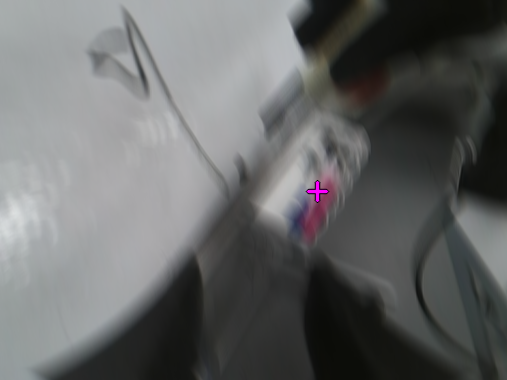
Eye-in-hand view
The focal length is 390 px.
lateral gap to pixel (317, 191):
right: 88 mm
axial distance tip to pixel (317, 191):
363 mm
